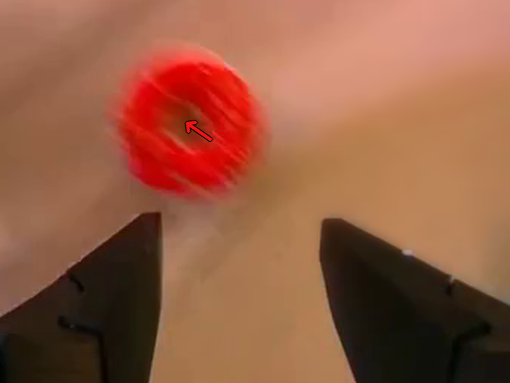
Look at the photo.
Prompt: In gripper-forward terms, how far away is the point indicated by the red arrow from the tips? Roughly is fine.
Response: around 8 centimetres

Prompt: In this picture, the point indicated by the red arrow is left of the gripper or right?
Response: left

